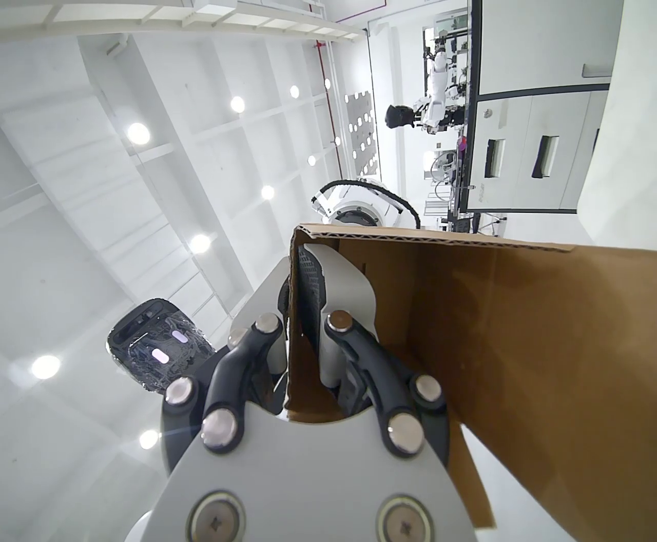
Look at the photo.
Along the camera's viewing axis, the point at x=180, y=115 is 4205 millimeters out.
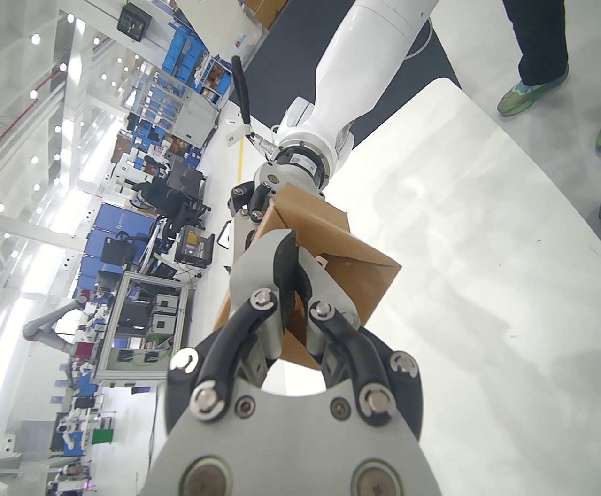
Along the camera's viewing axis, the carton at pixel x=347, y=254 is 157 millimeters out.
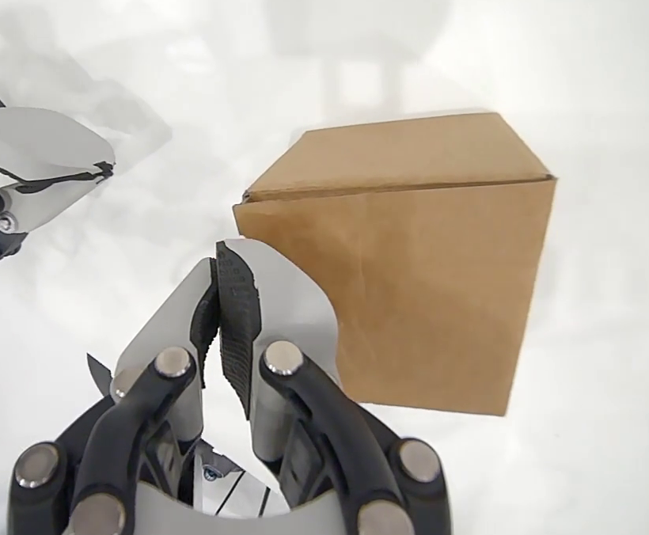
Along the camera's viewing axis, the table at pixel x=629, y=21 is 138 millimeters out.
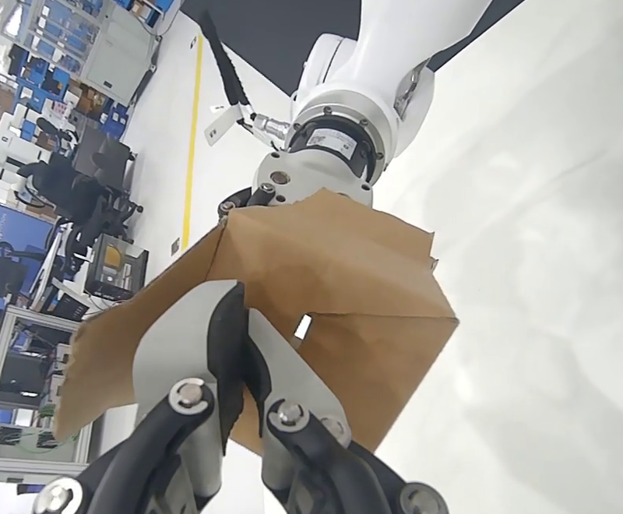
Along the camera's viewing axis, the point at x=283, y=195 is 229 millimeters out.
